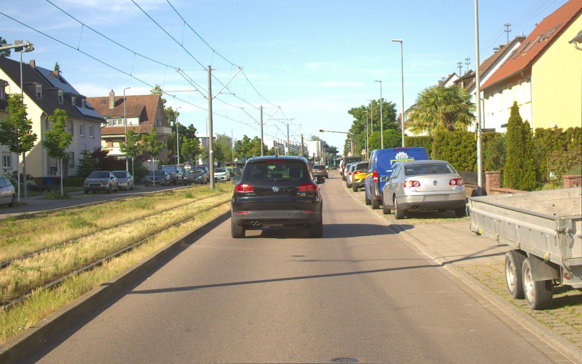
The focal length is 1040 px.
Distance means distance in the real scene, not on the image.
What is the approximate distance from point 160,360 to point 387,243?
11.7 m

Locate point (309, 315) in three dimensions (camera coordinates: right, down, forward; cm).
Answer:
(20, 137, 1044)

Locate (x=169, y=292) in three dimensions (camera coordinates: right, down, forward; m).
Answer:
(-1.41, 1.34, 12.27)

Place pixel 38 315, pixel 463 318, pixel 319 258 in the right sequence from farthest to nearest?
pixel 319 258 > pixel 463 318 > pixel 38 315

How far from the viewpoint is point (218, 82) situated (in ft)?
195

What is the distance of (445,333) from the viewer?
939cm

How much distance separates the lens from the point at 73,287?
1175 cm

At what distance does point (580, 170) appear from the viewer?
2581cm

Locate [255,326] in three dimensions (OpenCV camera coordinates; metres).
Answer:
(-0.31, 1.38, 9.75)

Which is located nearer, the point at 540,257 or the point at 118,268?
the point at 540,257

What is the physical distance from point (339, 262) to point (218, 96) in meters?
44.3

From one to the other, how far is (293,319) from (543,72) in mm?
45446

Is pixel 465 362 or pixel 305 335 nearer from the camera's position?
pixel 465 362

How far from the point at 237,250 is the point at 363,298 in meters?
6.65

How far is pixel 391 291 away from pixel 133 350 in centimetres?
452

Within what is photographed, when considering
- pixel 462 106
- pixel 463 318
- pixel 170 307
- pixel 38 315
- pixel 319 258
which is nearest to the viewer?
pixel 38 315

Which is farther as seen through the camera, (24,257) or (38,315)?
(24,257)

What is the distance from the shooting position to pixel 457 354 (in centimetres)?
839

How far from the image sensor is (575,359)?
812 cm

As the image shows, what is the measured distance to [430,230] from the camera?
2196 cm

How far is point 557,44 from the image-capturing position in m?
53.1

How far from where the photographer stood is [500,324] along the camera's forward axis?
9.91 m

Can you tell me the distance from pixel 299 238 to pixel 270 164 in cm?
176
